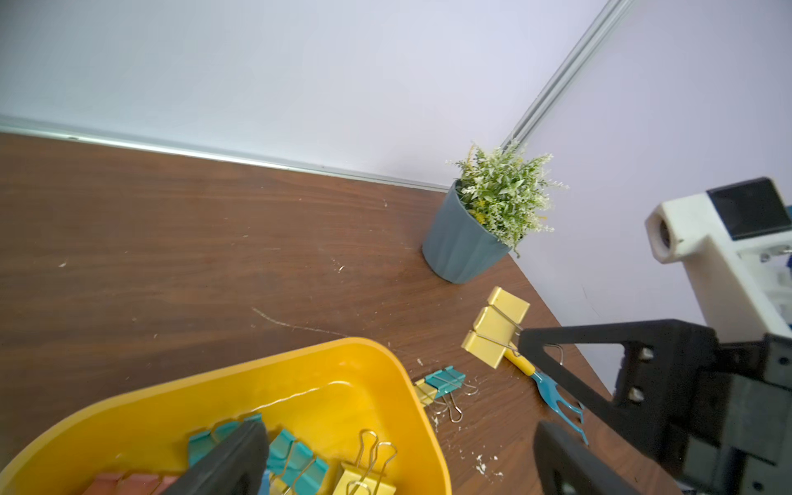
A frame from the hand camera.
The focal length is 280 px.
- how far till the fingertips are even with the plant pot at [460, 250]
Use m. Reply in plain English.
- To be level with the plant pot at [460, 250], the gripper must still advance 0.322 meters.
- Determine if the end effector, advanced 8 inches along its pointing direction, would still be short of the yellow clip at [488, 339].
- no
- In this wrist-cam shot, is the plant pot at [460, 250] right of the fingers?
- yes
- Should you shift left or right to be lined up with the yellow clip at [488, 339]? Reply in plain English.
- Measured against the claw, the yellow clip at [488, 339] lies right.
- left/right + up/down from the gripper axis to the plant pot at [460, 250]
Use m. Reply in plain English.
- The in-plane displacement from the gripper axis to the plant pot at [460, 250] amounts to 0.096 meters right and 0.078 meters down.
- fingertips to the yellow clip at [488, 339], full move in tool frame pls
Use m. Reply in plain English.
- The TCP reaches the yellow clip at [488, 339] after a tool-frame translation of 0.065 meters right, 0.044 meters down and 0.094 meters forward.
